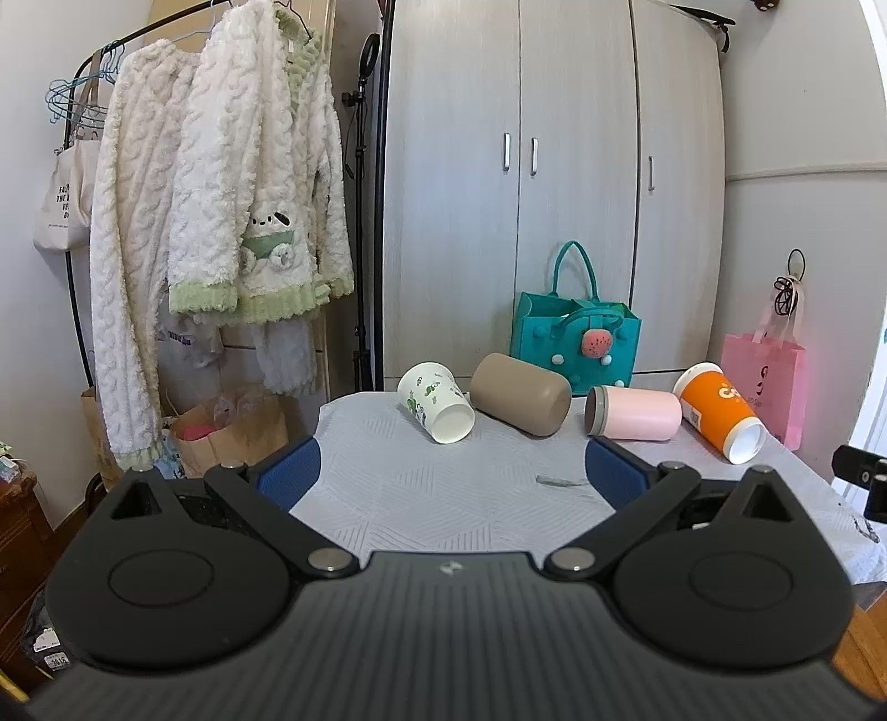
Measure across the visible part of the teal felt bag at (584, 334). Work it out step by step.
Real span ~ 30.4 cm
Edges: (539, 294), (631, 376)
Apparent span = sqrt((631 - 539)**2 + (376 - 294)**2) = 123 px
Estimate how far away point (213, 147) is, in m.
0.504
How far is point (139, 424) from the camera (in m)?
0.660
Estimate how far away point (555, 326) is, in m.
0.886
